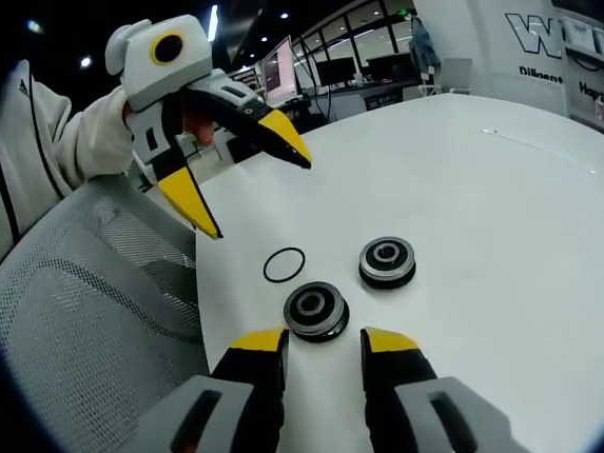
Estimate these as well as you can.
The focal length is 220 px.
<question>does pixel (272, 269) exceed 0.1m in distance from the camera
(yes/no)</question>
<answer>Yes.</answer>
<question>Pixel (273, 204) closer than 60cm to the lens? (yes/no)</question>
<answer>Yes.</answer>
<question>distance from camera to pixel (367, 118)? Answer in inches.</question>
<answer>24in.</answer>
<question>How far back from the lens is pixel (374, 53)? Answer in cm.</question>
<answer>290cm.</answer>
